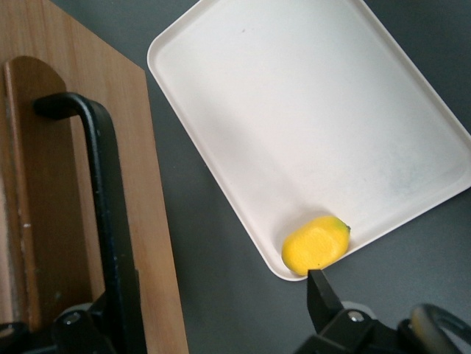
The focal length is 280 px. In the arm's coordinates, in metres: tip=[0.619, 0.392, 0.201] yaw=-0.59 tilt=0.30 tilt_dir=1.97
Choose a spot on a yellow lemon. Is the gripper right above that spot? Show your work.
Yellow lemon: at (316, 245)
Where the gripper would land: (275, 223)
Offset right in the picture ≈ 0.051 m
Offset up in the picture ≈ -0.017 m
Picture right, in the arm's axes = (cos(yaw), sin(yaw)) = (cos(-0.59), sin(-0.59)) = (0.831, -0.556)
Picture up, in the arm's axes = (-sin(yaw), cos(yaw)) = (0.556, 0.831)
Move = offset right × picture right + offset up × picture up = 0.051 × (0.831, -0.556) + (-0.017) × (0.556, 0.831) = (0.033, -0.042) m
Target = tip + move = (0.619, 0.392) + (0.033, -0.042) = (0.652, 0.350) m
Distance to move = √(0.033² + (-0.042)²) = 0.053 m
Lined up (within 0.02 m)? 0.053 ≥ 0.02, so no
